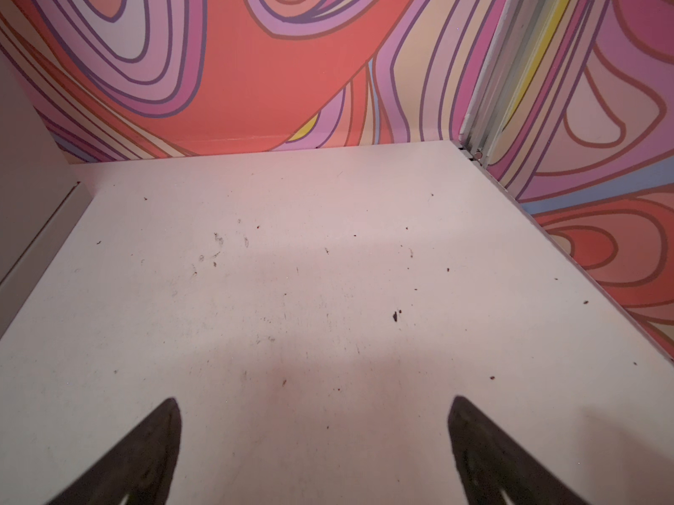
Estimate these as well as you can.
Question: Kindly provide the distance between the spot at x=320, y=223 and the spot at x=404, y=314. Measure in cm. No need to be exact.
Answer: Around 11 cm.

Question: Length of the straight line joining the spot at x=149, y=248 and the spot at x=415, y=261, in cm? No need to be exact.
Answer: My estimate is 24 cm.

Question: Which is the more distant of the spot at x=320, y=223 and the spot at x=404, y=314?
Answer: the spot at x=320, y=223

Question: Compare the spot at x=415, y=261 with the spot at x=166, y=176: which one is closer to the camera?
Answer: Looks like the spot at x=415, y=261.

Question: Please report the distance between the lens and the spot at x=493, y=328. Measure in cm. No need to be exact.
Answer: Its depth is about 21 cm.

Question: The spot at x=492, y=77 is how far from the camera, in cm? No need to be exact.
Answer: The spot at x=492, y=77 sits about 39 cm away.

